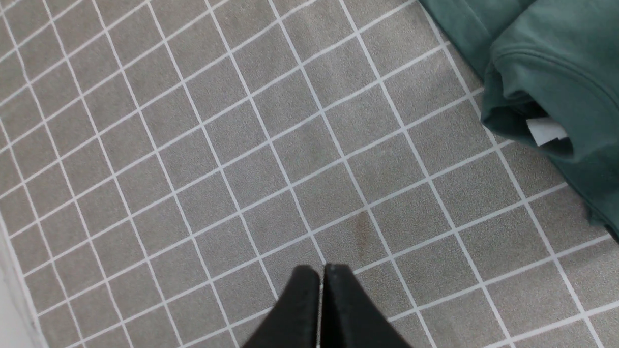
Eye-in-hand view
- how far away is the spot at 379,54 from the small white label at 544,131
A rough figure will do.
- ~12 centimetres
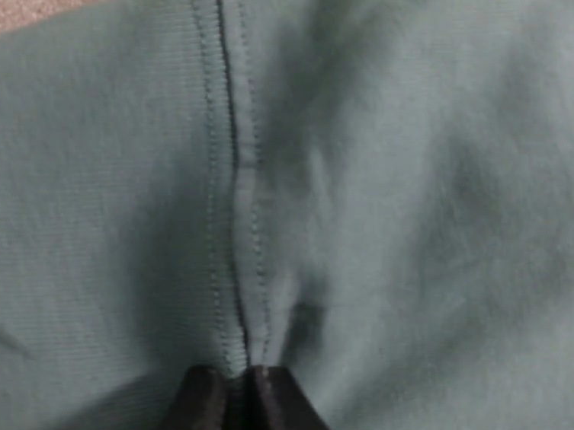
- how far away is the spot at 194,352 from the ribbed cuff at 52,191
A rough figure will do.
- ~4 centimetres
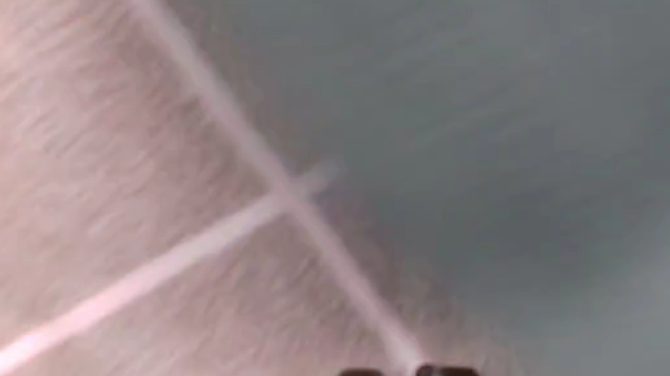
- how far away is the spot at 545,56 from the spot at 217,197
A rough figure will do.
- ~4 centimetres
